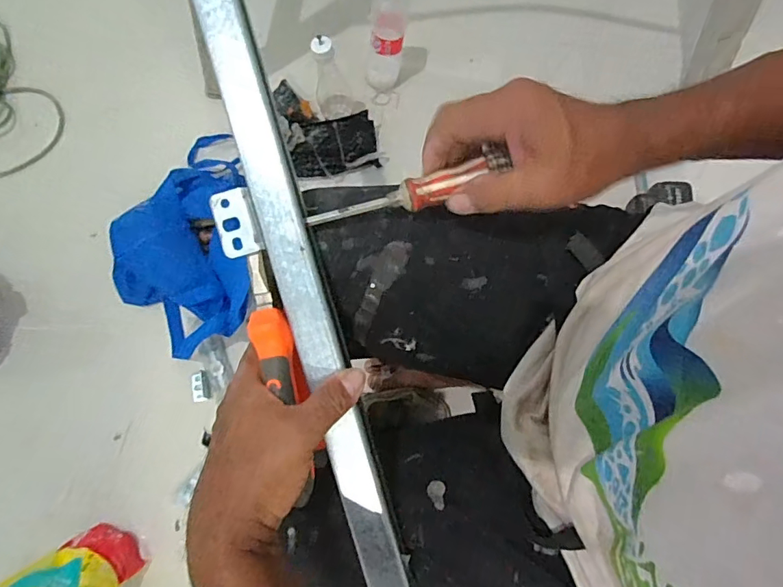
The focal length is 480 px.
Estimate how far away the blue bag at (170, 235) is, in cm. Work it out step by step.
Edges: (193, 143), (201, 343)
True size ≈ 34.0 cm
Apparent size = sqrt((201 - 193)^2 + (343 - 143)^2) = 200 px
Distance = focal length * true size / apparent size = 480 * 34.0 / 200 = 81.6 cm
